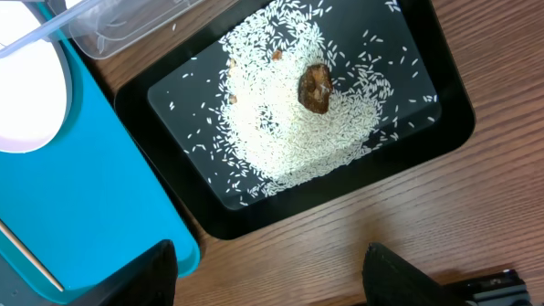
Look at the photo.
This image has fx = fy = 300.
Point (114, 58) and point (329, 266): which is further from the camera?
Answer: Point (329, 266)
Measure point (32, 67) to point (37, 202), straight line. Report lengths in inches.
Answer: Roughly 7.4 inches
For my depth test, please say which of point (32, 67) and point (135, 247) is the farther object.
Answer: Point (135, 247)
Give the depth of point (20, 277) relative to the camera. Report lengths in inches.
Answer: Roughly 17.1 inches
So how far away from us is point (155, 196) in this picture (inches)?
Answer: Roughly 14.1 inches
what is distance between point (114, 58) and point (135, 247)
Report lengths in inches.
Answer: Roughly 9.7 inches
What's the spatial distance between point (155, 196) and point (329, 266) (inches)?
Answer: Roughly 9.0 inches
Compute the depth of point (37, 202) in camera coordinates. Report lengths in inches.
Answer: Roughly 15.3 inches
